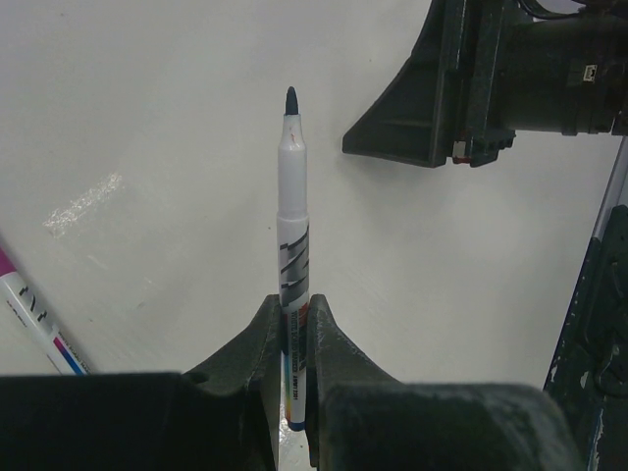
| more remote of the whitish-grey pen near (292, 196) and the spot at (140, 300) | spot at (140, 300) |
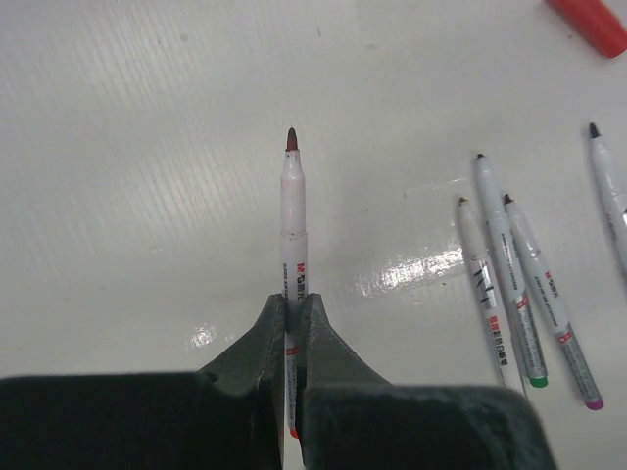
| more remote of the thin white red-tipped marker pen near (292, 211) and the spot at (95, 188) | spot at (95, 188) |
